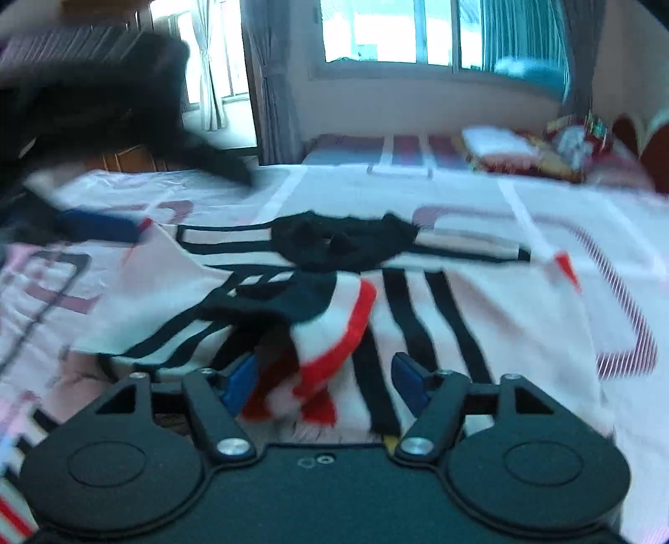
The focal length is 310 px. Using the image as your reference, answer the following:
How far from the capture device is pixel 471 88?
1.44m

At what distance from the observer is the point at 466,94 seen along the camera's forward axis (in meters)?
1.47

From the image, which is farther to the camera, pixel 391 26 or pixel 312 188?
pixel 391 26

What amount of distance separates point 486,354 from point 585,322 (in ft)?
0.37

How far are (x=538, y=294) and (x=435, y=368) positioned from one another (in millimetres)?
131

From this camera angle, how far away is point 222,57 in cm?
278.4

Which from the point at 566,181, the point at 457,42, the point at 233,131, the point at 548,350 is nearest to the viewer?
the point at 548,350

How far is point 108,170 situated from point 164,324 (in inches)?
76.06

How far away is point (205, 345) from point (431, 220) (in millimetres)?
292

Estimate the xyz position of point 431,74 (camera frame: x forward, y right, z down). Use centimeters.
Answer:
(145.5, 62.0, -123.6)

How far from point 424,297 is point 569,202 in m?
0.38

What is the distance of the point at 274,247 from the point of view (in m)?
0.33

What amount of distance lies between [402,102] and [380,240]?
169.4cm

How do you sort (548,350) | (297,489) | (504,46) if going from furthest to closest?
(504,46) → (548,350) → (297,489)

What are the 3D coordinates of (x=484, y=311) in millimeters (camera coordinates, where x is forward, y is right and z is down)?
(225, 126, 22)

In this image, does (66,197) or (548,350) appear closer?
(548,350)

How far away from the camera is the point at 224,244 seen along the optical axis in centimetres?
34.1

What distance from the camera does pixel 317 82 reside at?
1.61 meters

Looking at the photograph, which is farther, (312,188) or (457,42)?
(457,42)

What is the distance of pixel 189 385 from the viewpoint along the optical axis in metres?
0.08

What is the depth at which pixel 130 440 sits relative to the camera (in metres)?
0.05

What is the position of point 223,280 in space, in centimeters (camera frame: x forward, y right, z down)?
(28.5, -9.8, -0.3)

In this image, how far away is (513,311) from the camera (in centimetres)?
21.5
